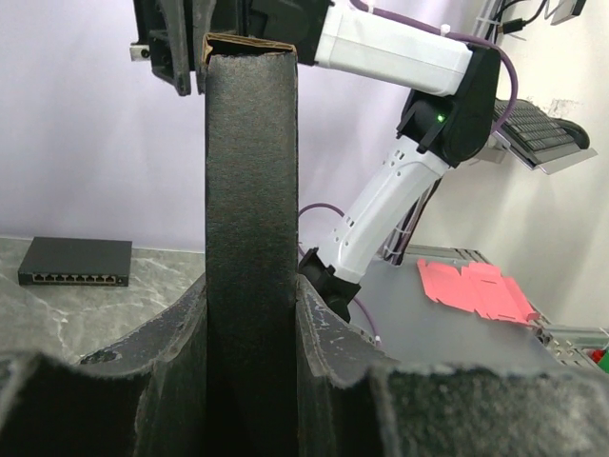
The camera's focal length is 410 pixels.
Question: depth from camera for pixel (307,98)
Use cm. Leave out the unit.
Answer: 74.3

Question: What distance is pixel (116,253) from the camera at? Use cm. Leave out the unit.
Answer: 67.7

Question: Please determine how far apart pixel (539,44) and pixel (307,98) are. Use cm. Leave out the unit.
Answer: 60.7

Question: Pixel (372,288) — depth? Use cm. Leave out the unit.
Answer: 81.9

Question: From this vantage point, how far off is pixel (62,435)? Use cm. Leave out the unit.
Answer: 3.1

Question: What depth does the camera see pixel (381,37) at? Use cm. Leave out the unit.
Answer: 39.7

